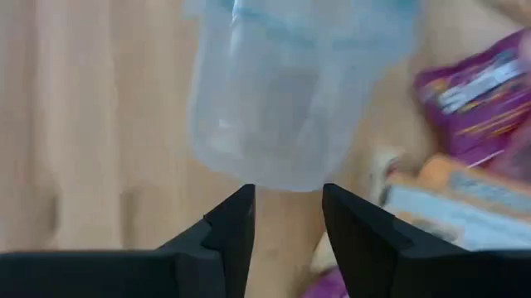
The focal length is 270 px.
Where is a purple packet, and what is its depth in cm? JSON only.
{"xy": [474, 92], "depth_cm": 19.2}
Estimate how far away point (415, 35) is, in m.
0.217
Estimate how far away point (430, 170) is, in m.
0.188
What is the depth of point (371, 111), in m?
0.209
